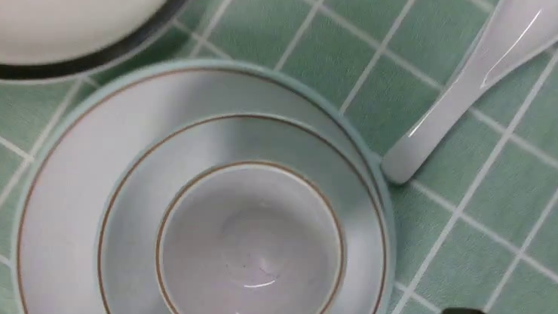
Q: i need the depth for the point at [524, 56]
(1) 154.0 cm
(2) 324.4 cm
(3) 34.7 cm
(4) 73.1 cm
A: (3) 34.7 cm
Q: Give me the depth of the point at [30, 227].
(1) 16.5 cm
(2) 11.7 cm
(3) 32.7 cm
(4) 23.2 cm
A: (3) 32.7 cm
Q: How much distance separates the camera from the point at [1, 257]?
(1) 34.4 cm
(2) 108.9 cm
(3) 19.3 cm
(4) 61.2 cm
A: (1) 34.4 cm
